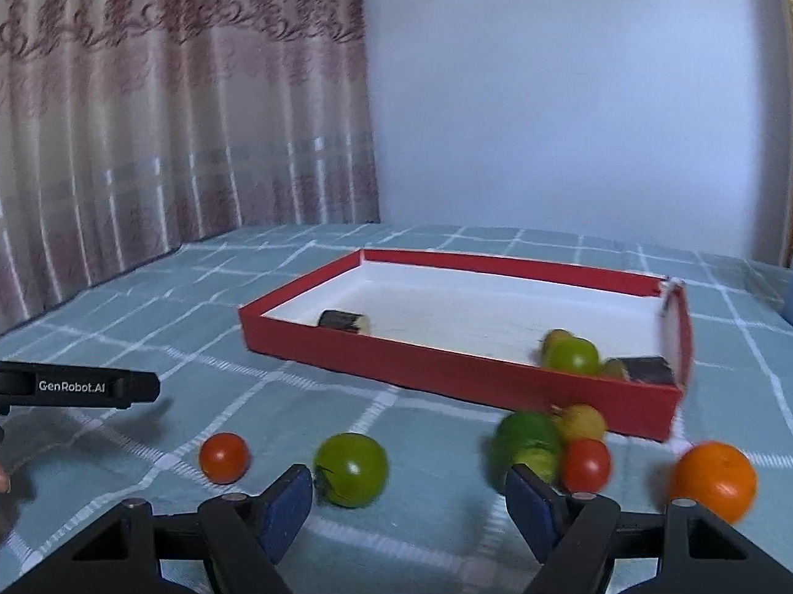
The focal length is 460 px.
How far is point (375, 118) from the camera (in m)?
1.293
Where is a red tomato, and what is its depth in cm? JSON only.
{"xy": [225, 458], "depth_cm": 20.9}
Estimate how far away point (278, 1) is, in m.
0.993
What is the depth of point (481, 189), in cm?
118.8
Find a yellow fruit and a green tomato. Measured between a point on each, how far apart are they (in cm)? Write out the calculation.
Yellow fruit: at (582, 421), depth ≈ 20.9 cm
Green tomato: at (352, 469), depth ≈ 19.0 cm
Difference across the image ≈ 10.8 cm
Depth difference = 20.9 - 19.0 = 1.9 cm
Straight-line distance = sqrt(difference across the image^2 + depth difference^2) = sqrt(10.8^2 + 1.9^2) = 11.0 cm
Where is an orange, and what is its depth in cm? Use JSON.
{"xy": [714, 480], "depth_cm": 15.7}
